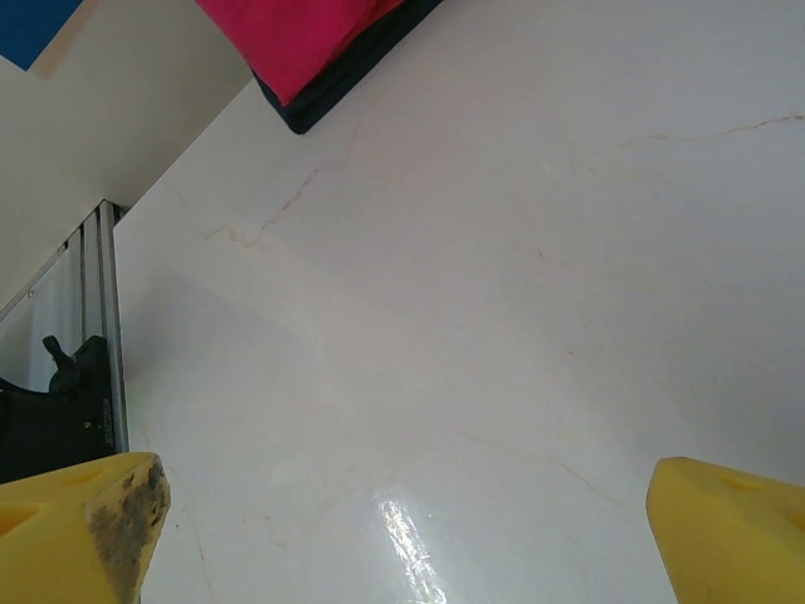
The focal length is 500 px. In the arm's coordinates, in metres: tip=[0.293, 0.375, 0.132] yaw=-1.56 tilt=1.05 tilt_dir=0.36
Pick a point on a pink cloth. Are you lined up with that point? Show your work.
Pink cloth: at (286, 38)
Going straight down, the gripper lands at: (568, 521)
Gap right in the image ≈ -0.130 m
Gap up in the image ≈ 0.304 m
Image right, in the arm's axes = (cos(yaw), sin(yaw)) = (cos(-1.56), sin(-1.56)) = (0.011, -1.000)
Image up, in the arm's axes = (-sin(yaw), cos(yaw)) = (1.000, 0.011)
Move = gap right · image right + gap up · image up = -0.130 · (0.011, -1.000) + 0.304 · (1.000, 0.011) = (0.303, 0.133) m
New position = tip + move = (0.293, 0.375) + (0.303, 0.133) = (0.596, 0.508) m
Length of the move = √(0.303² + 0.133²) = 0.331 m
Lined up (within 0.02 m)? 0.331 ≥ 0.02, so no
